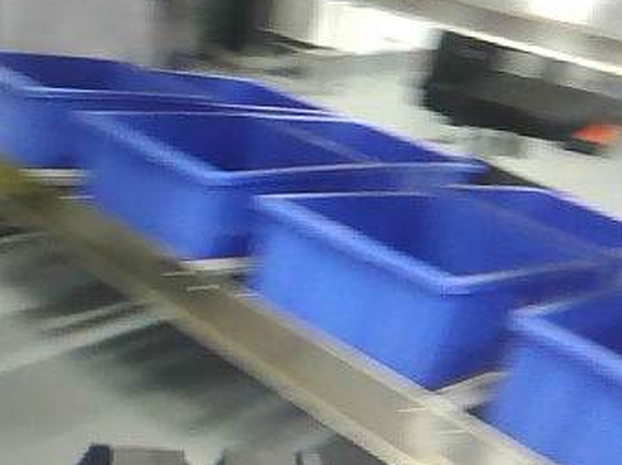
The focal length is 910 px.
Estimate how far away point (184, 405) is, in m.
1.865
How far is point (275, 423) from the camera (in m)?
1.848
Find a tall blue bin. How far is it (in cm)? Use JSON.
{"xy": [177, 175], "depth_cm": 148.6}
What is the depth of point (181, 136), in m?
1.838
